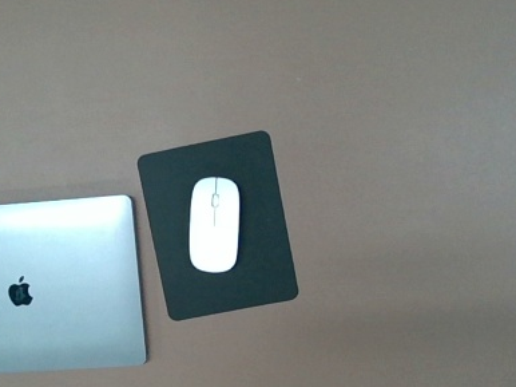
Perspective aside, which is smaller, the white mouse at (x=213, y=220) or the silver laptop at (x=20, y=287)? the white mouse
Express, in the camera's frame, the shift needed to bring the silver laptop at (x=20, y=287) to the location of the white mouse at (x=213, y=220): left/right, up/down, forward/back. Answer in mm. right by 241 millimetres, up by 81 millimetres, back by 30 millimetres
